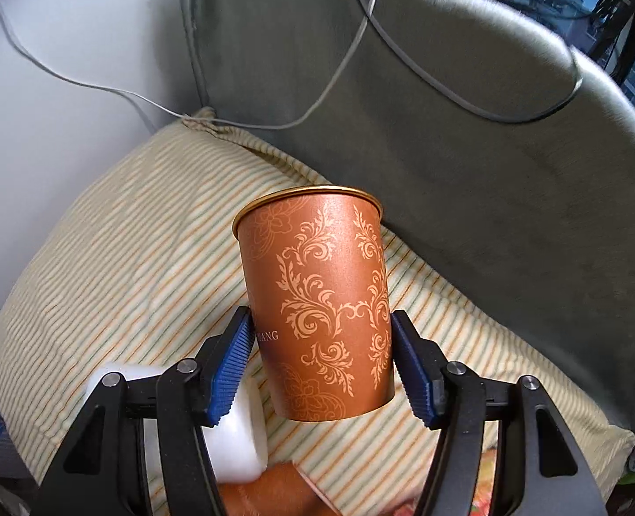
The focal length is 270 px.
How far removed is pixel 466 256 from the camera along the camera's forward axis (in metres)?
0.221

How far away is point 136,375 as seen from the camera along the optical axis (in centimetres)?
11.4

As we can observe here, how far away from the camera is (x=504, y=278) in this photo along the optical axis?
0.210 metres

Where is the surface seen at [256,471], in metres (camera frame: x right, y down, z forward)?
(-0.031, 0.110, 0.105)

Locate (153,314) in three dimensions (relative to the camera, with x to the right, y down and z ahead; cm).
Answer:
(-13.1, 4.6, 18.7)

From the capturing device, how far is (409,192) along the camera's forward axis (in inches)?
8.55

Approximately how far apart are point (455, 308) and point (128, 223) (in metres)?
0.312

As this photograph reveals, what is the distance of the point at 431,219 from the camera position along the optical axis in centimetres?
22.3

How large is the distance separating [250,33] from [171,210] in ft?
0.627

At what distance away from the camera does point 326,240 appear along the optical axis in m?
0.093

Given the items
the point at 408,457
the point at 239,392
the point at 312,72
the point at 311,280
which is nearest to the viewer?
the point at 311,280

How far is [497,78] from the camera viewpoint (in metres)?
0.109

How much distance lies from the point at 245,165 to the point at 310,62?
0.404ft

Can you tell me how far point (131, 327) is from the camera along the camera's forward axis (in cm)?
17.8

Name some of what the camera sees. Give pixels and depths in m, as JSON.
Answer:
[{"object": "striped cushion", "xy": [110, 253], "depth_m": 0.206}, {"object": "copper-orange patterned cup", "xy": [317, 306], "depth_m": 0.092}]

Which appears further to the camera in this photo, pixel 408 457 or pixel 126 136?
pixel 126 136

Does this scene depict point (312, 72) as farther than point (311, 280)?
Yes

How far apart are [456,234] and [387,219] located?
6.5cm
